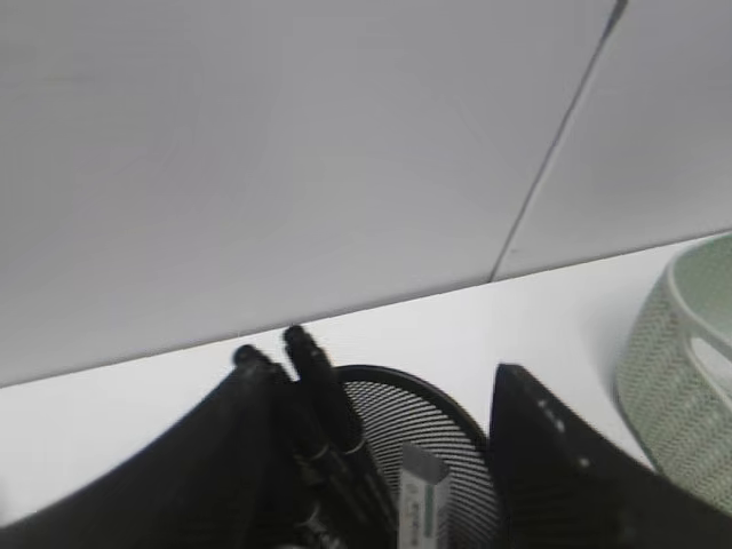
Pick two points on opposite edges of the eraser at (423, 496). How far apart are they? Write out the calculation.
Actual span ≈ 1.6 cm
Endpoints: (399, 495), (450, 498)
Apparent span = √((450 - 399)² + (498 - 495)²) = 51 px
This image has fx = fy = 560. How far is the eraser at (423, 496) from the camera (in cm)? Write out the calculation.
Depth = focal length · actual span / apparent span = 560 · 1.6 / 51 = 17.6 cm
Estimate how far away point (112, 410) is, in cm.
26.9
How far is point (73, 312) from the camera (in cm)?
24.4
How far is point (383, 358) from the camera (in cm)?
31.3
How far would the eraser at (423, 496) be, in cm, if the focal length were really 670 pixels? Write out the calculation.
Depth = focal length · actual span / apparent span = 670 · 1.6 / 51 = 21.0 cm
